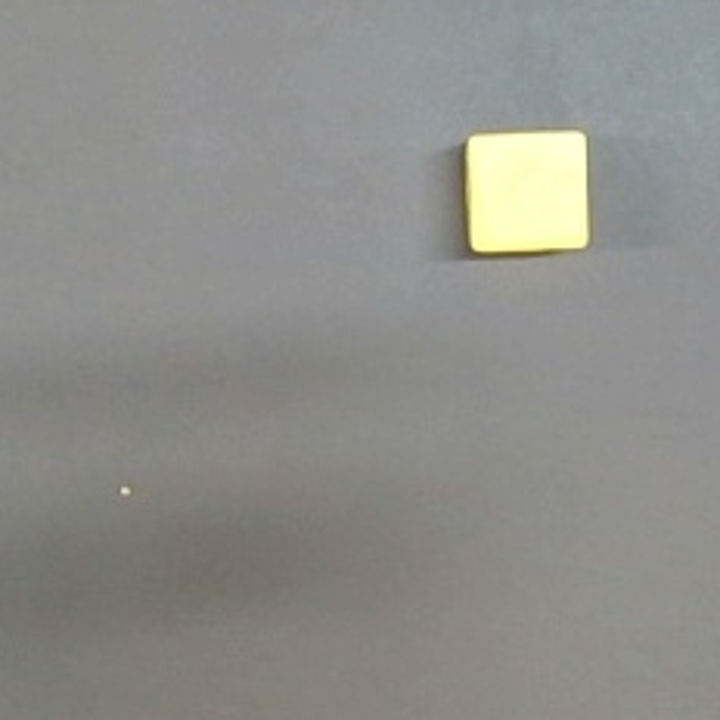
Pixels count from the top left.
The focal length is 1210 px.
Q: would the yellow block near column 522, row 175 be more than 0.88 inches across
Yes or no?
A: yes
